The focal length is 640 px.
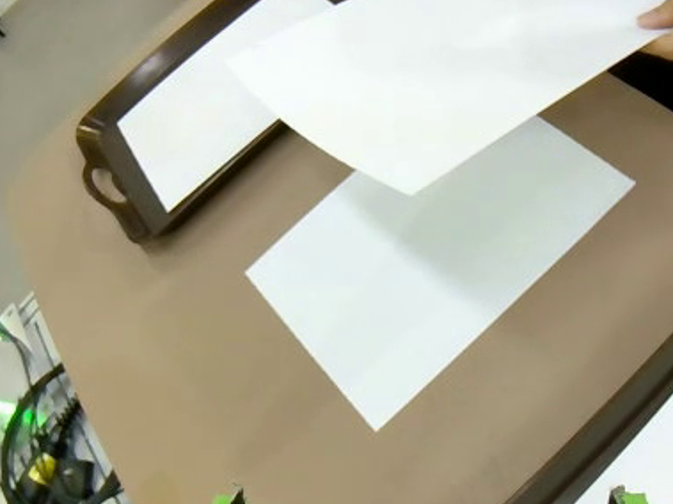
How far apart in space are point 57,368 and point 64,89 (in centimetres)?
211.6

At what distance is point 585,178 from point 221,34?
1.695 ft

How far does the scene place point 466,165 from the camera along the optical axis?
1.852 ft

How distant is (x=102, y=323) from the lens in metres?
0.66

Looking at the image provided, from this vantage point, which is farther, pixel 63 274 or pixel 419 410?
pixel 63 274

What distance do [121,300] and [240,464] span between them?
0.793ft

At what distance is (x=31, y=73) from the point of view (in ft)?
9.27

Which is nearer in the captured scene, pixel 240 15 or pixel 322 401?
pixel 322 401

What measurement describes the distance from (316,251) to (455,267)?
132 mm

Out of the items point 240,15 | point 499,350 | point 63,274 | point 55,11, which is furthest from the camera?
point 55,11

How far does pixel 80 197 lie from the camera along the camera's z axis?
0.77 m

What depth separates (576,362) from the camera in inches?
17.44

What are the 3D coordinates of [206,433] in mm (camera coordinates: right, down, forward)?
(-117, 157, 541)

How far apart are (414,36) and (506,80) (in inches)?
3.37

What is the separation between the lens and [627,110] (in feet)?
1.73

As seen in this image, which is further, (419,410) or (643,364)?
(419,410)

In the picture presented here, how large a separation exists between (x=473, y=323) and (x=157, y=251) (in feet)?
1.16

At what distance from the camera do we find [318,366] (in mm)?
528

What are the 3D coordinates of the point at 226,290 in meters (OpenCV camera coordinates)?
(-0.106, 0.035, 0.606)

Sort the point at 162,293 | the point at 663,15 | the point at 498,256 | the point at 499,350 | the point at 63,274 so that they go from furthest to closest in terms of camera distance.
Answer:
1. the point at 63,274
2. the point at 162,293
3. the point at 498,256
4. the point at 499,350
5. the point at 663,15

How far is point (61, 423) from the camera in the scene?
0.78 metres

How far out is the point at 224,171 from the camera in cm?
64.3

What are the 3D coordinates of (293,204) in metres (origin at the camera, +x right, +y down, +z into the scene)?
(-0.042, -0.046, 0.619)
